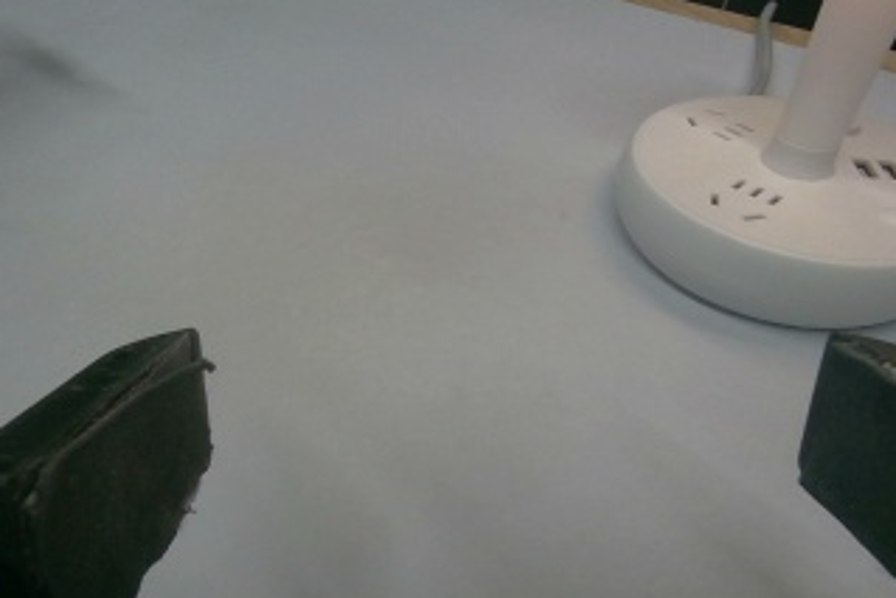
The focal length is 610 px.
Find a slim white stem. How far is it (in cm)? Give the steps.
Position in the image: (835, 74)
Endpoints: (804, 56), (870, 88)
Apparent size = √((870 - 804)² + (88 - 56)²) = 73 px
True size ≈ 2.2 cm
Depth = focal length · true size / apparent size = 610 · 2.2 / 73 = 18.4 cm
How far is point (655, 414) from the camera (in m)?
0.173
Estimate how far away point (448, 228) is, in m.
0.238
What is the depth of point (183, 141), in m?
0.289
